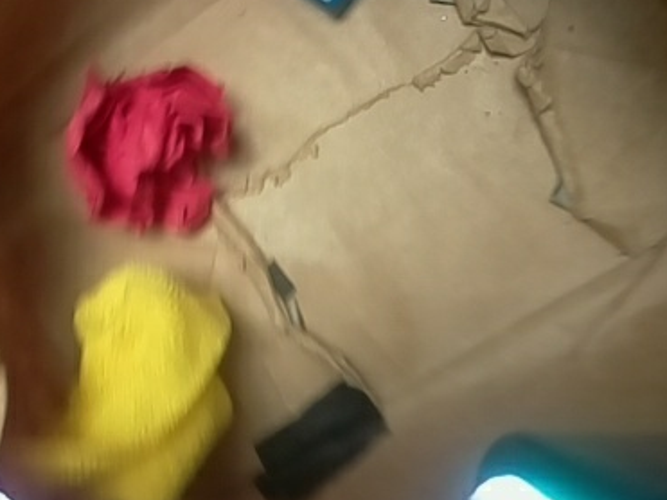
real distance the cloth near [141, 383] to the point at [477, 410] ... 11.8 cm
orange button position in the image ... orange button not visible
